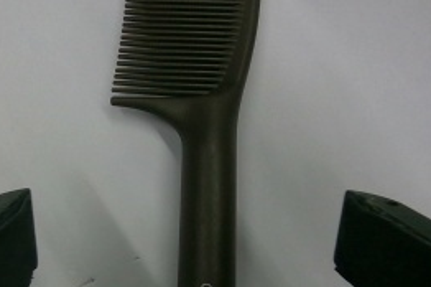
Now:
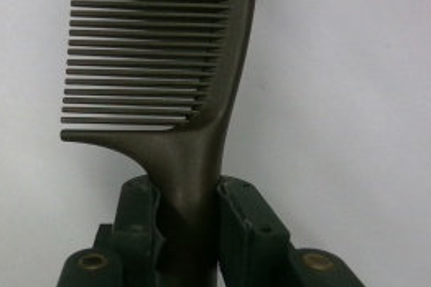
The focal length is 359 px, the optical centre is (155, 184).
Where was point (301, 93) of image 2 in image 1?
[330, 72]
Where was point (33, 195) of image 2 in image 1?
[48, 153]
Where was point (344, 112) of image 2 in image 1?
[371, 94]
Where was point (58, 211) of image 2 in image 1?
[73, 173]
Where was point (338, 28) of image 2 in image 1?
[366, 14]
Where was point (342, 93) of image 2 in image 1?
[370, 75]
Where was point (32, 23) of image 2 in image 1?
out of view
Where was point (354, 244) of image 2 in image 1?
hidden
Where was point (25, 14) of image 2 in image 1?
out of view
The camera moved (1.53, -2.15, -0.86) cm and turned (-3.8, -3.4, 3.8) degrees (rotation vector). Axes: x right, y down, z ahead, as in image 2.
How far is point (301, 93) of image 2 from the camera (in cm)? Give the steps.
Match in image 1: (330, 72)
Lens distortion: small
With the camera's turn undone = (330, 72) rotated by (3.8, 3.4, -3.8) degrees = (353, 28)
Shift in y = 28 - 93 = -65 px
Pixels from centre = 28 - 184 = -156 px
Depth = (focal length * move down - pixels from centre * move ahead) / shift = (359 * (-2.15) - (-156) * (-0.86)) / (-65) = (-771.85 - 134.16) / (-65) = -906.01 / (-65) = 13.9 cm
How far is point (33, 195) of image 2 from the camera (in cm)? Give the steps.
Match in image 1: (48, 153)
Lens distortion: small
With the camera's turn undone = (48, 153) rotated by (3.8, 3.4, -3.8) degrees = (68, 136)
Shift in y = 136 - 195 = -59 px
Pixels from centre = 136 - 184 = -48 px
Depth = (focal length * move down - pixels from centre * move ahead) / shift = (359 * (-2.15) - (-48) * (-0.86)) / (-59) = (-771.85 - 41.28) / (-59) = -813.13 / (-59) = 13.8 cm
